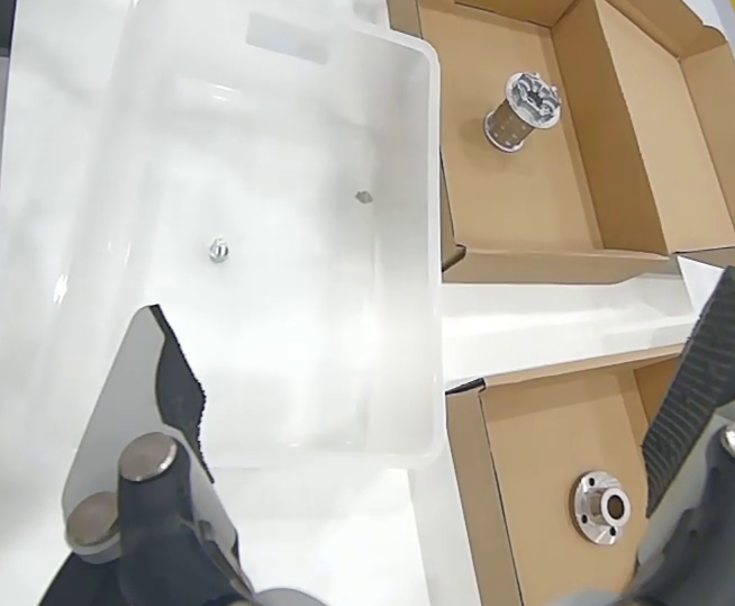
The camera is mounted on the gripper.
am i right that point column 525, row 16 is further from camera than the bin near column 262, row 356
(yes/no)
yes
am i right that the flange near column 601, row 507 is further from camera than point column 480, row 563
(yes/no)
yes
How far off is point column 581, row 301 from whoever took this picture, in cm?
48.5 cm
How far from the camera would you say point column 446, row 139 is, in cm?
47.1 cm
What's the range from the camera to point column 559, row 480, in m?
0.420 m
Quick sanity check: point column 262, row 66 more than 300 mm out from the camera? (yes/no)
yes
